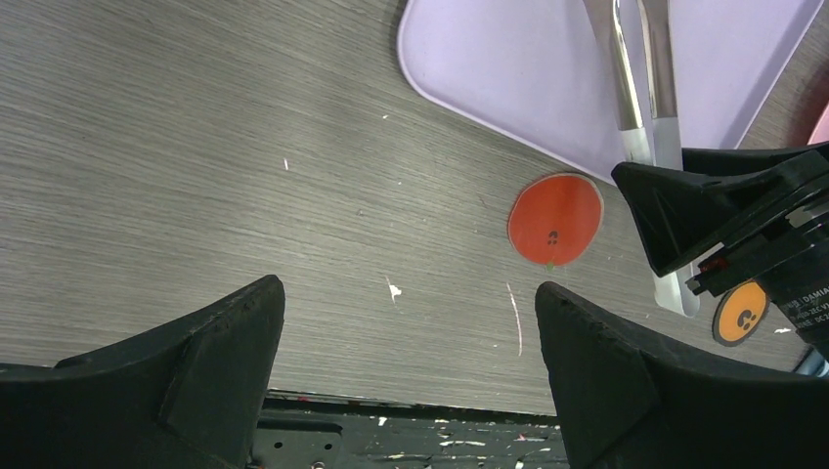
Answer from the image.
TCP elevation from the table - 14.7 cm
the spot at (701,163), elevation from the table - 7.3 cm
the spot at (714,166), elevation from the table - 8.2 cm
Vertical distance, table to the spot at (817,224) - 16.6 cm
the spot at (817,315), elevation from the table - 17.0 cm
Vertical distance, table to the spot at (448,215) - 0.0 cm
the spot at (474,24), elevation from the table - 0.0 cm
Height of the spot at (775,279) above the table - 15.1 cm
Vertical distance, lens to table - 27.4 cm
